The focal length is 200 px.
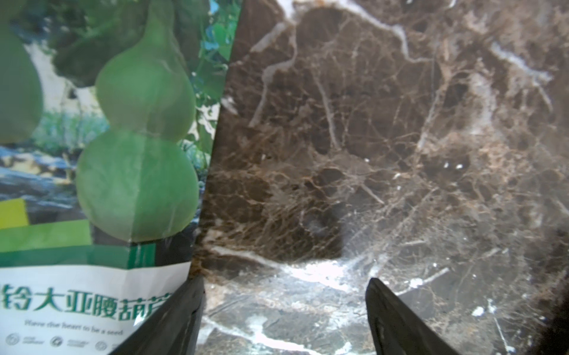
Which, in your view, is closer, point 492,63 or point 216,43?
point 216,43

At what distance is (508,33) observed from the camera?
10.2 centimetres

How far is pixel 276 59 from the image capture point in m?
0.084

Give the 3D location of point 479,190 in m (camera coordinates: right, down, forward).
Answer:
(0.117, 0.007, 0.118)

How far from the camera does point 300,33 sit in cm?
8.4

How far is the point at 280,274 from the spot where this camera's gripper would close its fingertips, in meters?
0.009

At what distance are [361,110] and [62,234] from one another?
0.130 meters

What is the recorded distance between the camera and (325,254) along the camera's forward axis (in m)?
0.106

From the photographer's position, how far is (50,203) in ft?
0.234

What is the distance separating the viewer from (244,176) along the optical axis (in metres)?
0.090

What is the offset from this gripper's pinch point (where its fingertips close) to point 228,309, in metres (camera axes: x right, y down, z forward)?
(-0.027, 0.014, 0.007)

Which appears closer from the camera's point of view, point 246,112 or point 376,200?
point 246,112

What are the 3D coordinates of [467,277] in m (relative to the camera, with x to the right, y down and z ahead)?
(0.122, 0.062, 0.130)

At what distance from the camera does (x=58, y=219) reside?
0.072 m

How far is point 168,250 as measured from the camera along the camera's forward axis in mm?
84

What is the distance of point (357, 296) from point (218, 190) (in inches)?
3.86

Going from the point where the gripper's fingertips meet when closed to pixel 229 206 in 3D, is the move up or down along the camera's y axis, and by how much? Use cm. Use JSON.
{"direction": "up", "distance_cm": 3.8}

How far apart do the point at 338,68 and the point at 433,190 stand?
0.083 m

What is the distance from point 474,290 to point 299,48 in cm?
18.0

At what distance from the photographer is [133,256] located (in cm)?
7.9

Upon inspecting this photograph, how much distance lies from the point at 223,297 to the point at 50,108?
0.099m

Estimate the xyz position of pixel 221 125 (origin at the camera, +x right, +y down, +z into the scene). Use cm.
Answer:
(-2.6, -2.1, 8.5)

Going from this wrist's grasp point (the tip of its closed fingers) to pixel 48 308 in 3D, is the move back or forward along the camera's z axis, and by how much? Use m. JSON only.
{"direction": "back", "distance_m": 0.019}

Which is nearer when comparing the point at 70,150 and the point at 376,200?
the point at 70,150

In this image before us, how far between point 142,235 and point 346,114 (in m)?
0.100
